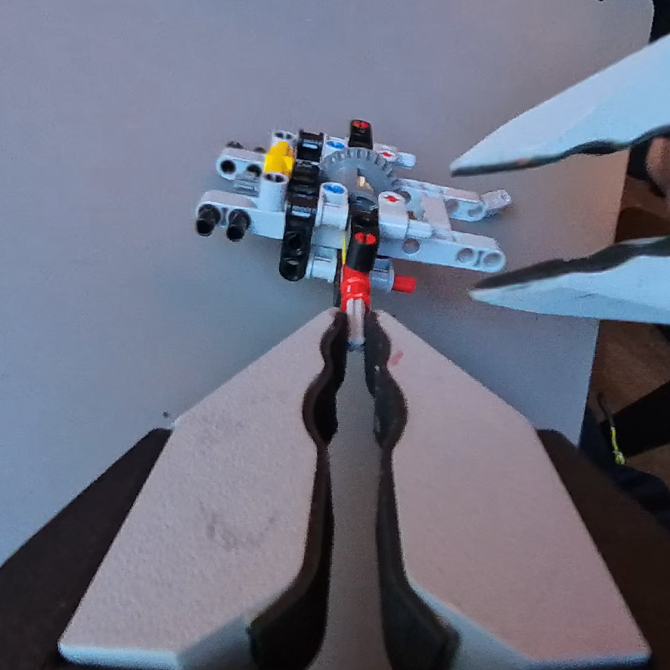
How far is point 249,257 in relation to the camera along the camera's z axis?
197mm

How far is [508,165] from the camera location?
163 mm

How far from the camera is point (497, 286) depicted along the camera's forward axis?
0.171m

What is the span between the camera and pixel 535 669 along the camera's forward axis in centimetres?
6.0

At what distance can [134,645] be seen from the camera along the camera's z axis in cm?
6.4
